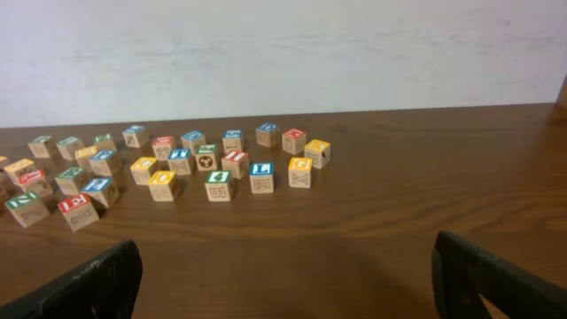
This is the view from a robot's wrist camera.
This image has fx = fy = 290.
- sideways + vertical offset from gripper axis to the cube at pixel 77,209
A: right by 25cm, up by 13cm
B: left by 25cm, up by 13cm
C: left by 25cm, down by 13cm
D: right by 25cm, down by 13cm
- C: left by 25cm, down by 13cm
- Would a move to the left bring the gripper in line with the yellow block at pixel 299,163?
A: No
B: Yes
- A: No
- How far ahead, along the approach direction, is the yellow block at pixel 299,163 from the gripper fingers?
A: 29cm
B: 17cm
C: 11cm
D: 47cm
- A: 29cm
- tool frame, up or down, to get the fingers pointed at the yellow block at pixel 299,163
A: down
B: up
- A: down
